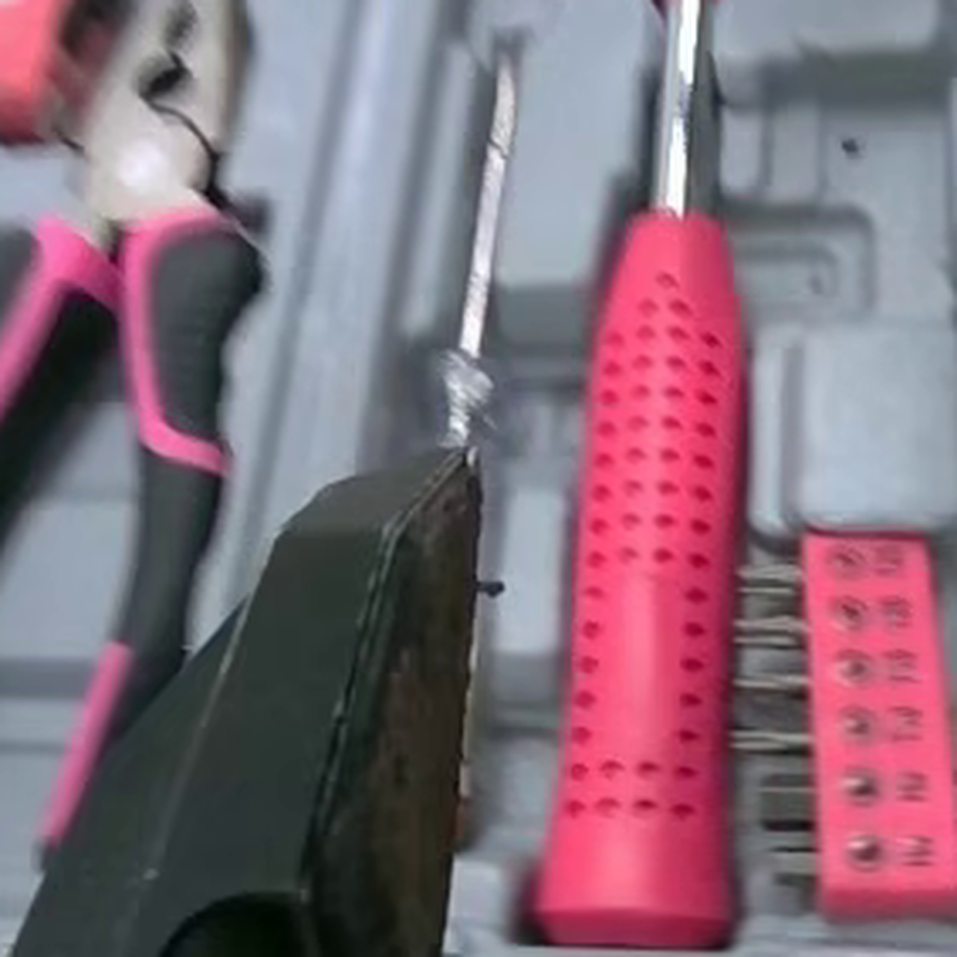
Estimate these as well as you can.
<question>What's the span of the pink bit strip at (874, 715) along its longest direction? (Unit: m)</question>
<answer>about 0.047 m</answer>
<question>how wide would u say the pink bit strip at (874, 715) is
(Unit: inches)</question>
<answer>about 0.7 in</answer>
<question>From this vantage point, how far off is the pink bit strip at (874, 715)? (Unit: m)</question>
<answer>about 0.158 m</answer>
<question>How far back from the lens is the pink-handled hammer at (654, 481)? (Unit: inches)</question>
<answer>about 6.8 in</answer>
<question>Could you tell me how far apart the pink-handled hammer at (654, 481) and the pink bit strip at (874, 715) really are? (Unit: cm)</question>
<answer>about 4.2 cm</answer>
